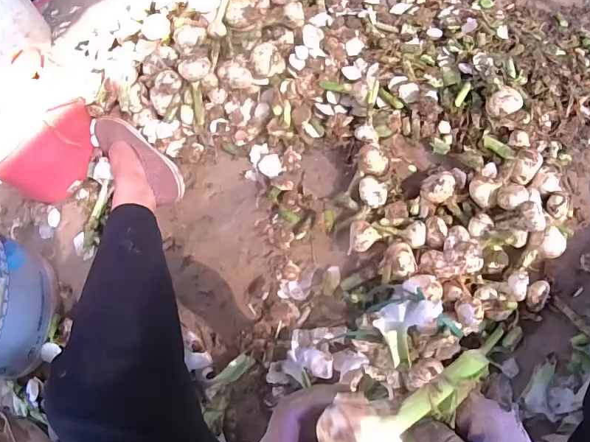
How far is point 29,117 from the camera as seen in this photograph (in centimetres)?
70.3

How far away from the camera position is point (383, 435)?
0.281 metres

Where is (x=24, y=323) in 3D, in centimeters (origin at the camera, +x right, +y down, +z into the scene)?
(-48.9, 15.6, 69.7)

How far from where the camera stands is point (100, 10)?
106.5cm

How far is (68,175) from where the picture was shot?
0.826 metres

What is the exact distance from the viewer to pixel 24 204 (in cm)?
90.1

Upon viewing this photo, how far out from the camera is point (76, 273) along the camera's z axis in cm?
82.7

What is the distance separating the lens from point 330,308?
2.216 ft

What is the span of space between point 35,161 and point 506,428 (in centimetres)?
81.4

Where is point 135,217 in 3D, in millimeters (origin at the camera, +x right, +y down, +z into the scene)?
(-255, -13, 703)

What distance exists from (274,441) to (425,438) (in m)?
0.109

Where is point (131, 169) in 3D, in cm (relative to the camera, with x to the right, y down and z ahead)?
(-28.2, -9.7, 75.3)

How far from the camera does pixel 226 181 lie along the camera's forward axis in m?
0.817

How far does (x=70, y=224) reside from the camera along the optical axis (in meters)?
0.860
